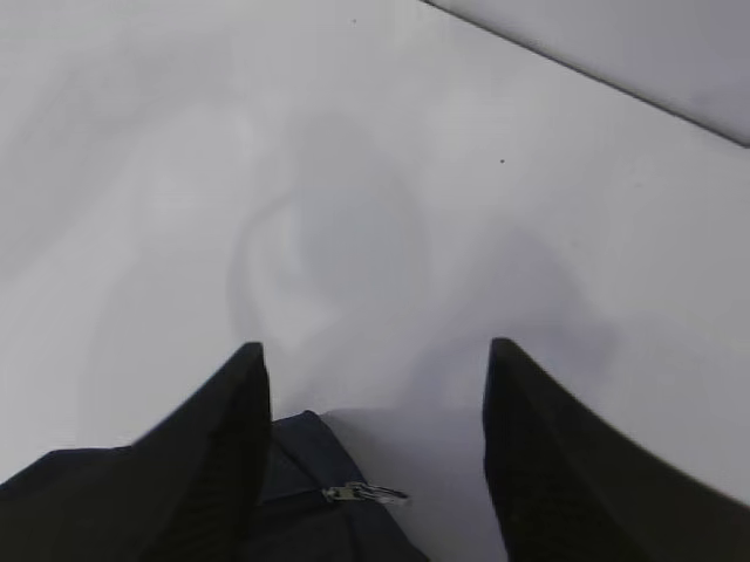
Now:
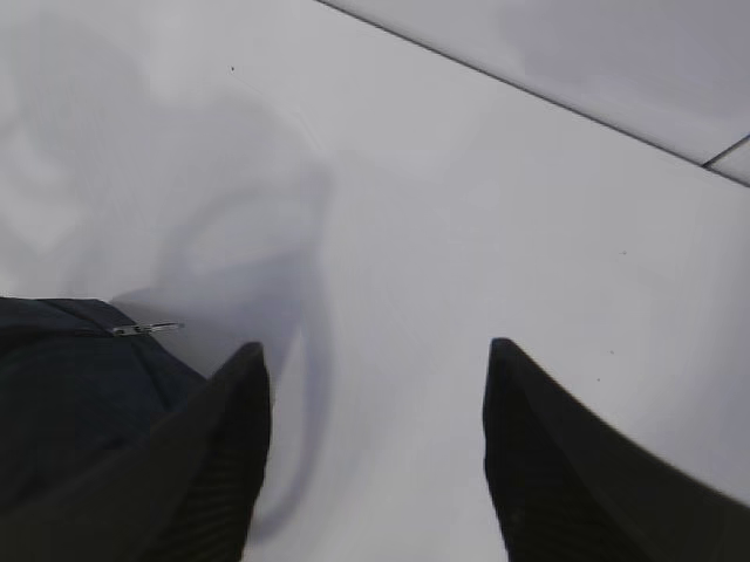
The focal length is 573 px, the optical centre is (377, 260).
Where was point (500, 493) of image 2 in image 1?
on the gripper
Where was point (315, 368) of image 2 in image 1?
hidden
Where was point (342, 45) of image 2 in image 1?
[649, 130]
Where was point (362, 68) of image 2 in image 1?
[672, 161]
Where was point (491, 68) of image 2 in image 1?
out of view
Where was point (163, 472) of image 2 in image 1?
on the gripper
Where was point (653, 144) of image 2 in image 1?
out of view
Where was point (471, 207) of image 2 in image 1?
out of view
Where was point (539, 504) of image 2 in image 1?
on the gripper
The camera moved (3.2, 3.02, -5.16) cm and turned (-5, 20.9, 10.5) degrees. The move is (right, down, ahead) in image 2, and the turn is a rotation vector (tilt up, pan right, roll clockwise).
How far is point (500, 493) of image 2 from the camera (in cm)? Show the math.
Match in image 1: it moves with the camera, so can't triangulate
Depth ≈ 10.6 cm
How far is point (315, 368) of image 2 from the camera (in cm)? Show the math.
Match in image 1: hidden, so can't triangulate
Depth ≈ 34.8 cm
